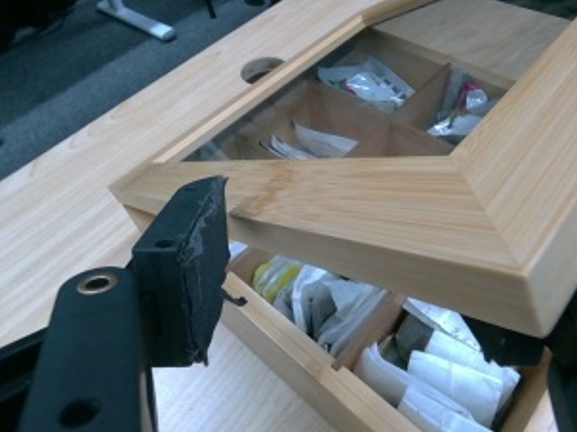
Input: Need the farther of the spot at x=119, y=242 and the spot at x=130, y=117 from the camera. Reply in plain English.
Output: The spot at x=130, y=117 is the farther one.
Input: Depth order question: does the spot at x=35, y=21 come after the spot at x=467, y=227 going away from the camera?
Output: yes
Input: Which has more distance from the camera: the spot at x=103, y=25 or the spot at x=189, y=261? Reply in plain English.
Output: The spot at x=103, y=25, by depth.
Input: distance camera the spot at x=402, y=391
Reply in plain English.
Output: Around 16.5 centimetres.
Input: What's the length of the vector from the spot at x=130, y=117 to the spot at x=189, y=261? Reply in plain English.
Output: They're about 36.5 centimetres apart.
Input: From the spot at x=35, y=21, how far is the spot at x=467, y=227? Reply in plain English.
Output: They're about 234.6 centimetres apart.
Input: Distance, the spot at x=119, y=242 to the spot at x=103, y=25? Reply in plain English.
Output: About 191.9 centimetres apart.
